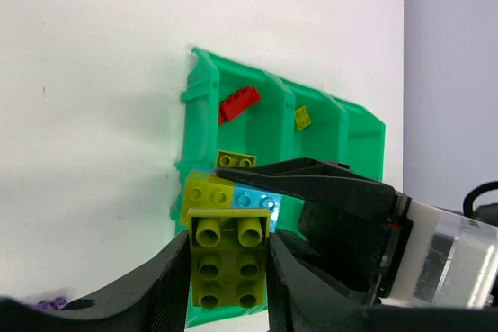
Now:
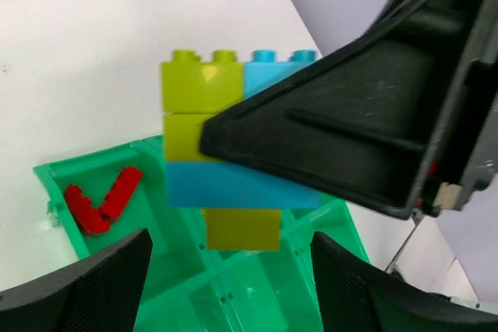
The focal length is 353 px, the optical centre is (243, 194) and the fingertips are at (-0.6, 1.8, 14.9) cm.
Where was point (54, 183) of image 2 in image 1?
[215, 67]
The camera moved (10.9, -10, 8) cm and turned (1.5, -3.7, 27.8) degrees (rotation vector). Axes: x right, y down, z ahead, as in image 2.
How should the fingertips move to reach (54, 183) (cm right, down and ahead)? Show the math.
Same point in image 1: (215, 67)
Lens distortion: small
Corrected for the turn = (215, 67) rotated by (-1.5, 3.7, -27.8) degrees = (184, 100)
Shift in x = 184 − 54 = 130 px
Pixels from centre = 184 − 243 = -59 px
Depth = (focal length × move right − pixels from centre × move ahead) ÷ shift = (353 × 10.9 − (-59) × 8) ÷ 130 = (3847.7 − (-472)) ÷ 130 = 4319.7 ÷ 130 = 33.2 cm
Right of the camera = (x − centre x) × depth ÷ focal length = (54 − 243) × 33.2 ÷ 353 = -17.8 cm
Down from the camera = (y − centre y) × depth ÷ focal length = (183 − 194) × 33.2 ÷ 353 = -1.0 cm
Offset = (right, down, depth) − fingertips = (-17.8, -1.0, 33.2) − (-0.6, 1.8, 14.9) = (-17.2, -2.8, 18.3) cm
If I closed now, would that point be between the fingertips? no
